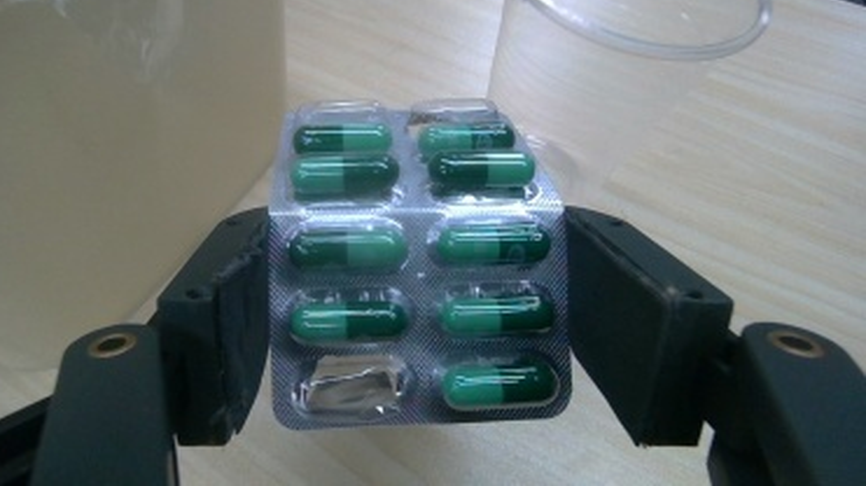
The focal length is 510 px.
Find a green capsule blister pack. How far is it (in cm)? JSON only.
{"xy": [416, 246], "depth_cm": 8.2}
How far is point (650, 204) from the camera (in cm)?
20.9
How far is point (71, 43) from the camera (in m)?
0.099
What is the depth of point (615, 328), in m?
0.074
